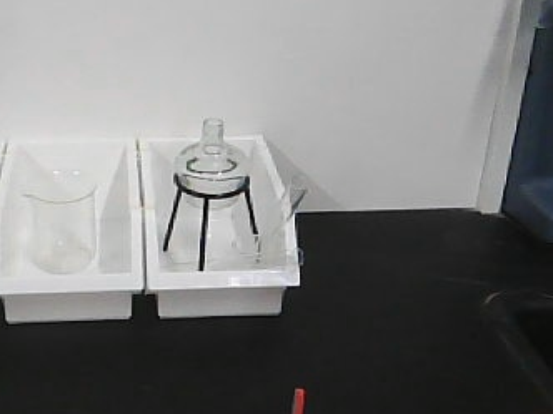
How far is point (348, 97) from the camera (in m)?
0.991
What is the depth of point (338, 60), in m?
0.973
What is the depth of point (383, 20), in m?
0.961
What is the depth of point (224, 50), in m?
0.964
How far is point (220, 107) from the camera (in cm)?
99.4
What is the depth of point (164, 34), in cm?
95.3
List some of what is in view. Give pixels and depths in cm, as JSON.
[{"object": "round glass flask", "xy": [214, 175], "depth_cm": 89.9}]
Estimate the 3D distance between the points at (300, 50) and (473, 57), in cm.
21.7
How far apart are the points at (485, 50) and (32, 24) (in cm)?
54.3
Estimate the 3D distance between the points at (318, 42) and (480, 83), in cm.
21.7
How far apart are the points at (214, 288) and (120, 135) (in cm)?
25.9
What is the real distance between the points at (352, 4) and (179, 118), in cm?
24.4
